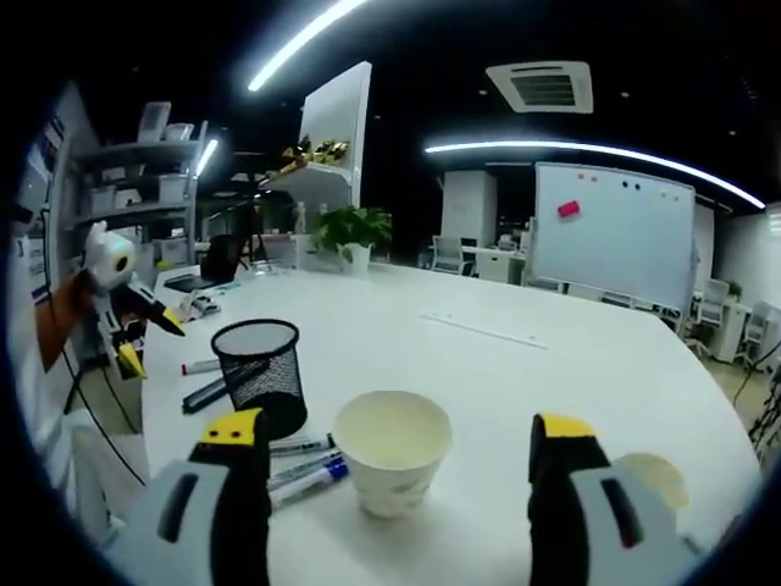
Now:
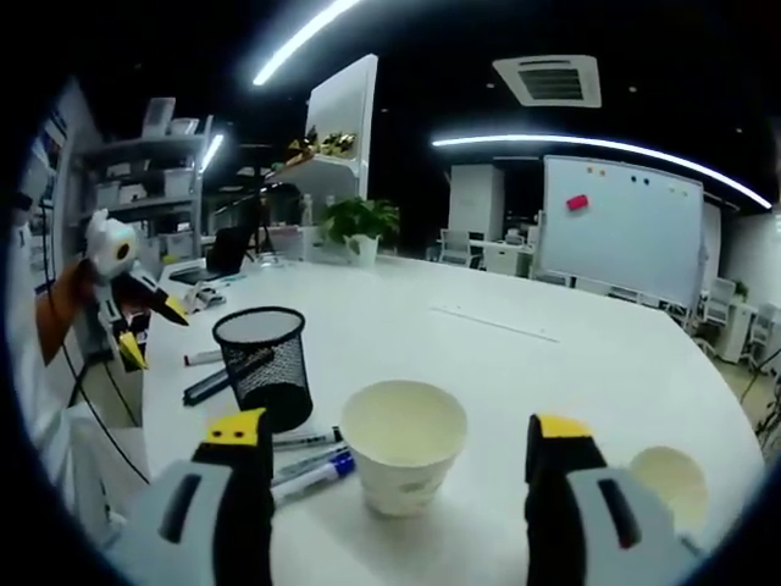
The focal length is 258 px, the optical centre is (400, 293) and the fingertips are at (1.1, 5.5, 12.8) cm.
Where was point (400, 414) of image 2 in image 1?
[390, 422]
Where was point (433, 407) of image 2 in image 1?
[422, 415]
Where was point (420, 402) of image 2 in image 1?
[410, 410]
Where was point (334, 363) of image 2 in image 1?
[328, 371]
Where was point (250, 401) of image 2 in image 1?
[247, 406]
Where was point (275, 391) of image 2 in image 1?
[271, 399]
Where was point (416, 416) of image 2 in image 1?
[405, 424]
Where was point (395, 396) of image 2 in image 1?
[386, 404]
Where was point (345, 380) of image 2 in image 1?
[339, 388]
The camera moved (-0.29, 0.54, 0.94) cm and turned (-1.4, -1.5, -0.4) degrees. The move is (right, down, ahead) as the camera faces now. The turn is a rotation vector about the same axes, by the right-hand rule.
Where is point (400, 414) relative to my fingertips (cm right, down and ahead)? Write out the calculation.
Match in image 1: (390, 422)
Lens distortion: small
Corrected for the turn = (390, 422) rotated by (1.4, 1.5, 0.4) degrees = (396, 414)
Parallax in x = 396 - 400 = -4 px, too small to triangulate
Depth by eye: about 13.9 cm
Right of the camera: about 0.0 cm
Down from the camera: about 7.1 cm
From the fingertips = (right, down, depth) - fingertips = (0.0, 7.1, 13.9) - (1.1, 5.5, 12.8) = (-1.1, 1.6, 1.1) cm
Between the fingers? maybe
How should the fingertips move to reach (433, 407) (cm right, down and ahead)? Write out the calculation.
Match in image 1: (422, 415)
Lens distortion: small
Corrected for the turn = (422, 415) rotated by (1.4, 1.5, 0.4) degrees = (428, 408)
Parallax in x = 428 - 433 = -5 px, too small to triangulate
Depth by eye: about 14.5 cm
Right of the camera: about 2.0 cm
Down from the camera: about 6.9 cm
From the fingertips = (right, down, depth) - fingertips = (2.0, 6.9, 14.5) - (1.1, 5.5, 12.8) = (0.9, 1.4, 1.7) cm
Between the fingers? no
